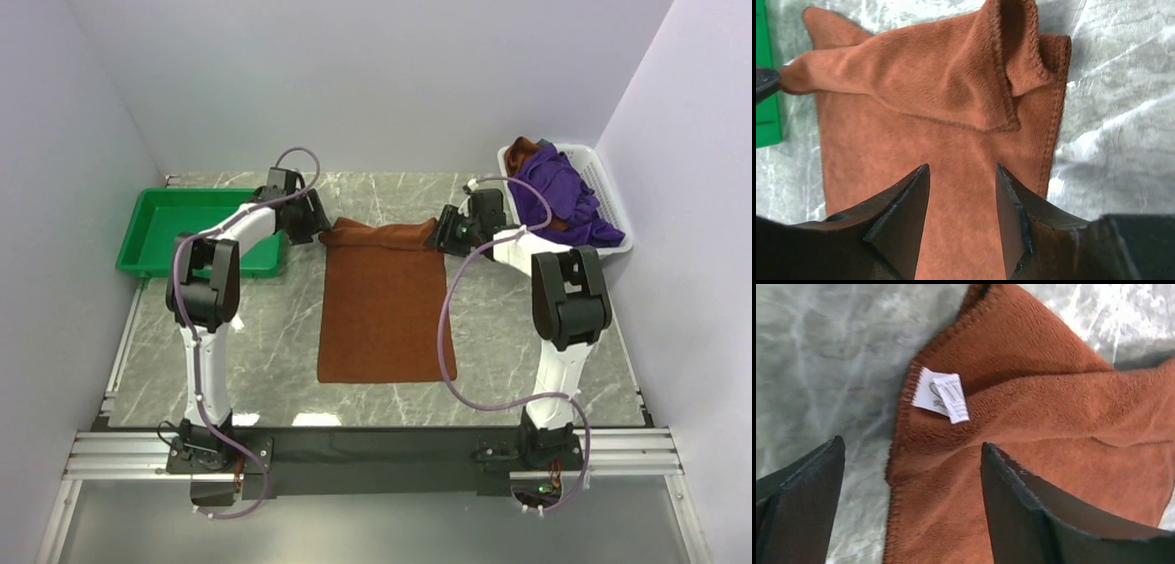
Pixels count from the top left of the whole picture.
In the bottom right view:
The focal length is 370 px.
Sideways, where's the small white label at pixel <941, 393> compared to the fingertips? I need it in cm. Return JSON. Count left as positive.
Answer:
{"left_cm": -1.3}
How far ahead along the tool axis is the small white label at pixel <941, 393> from the TCP? I need it in cm. Return JSON.
Answer:
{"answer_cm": 3.2}
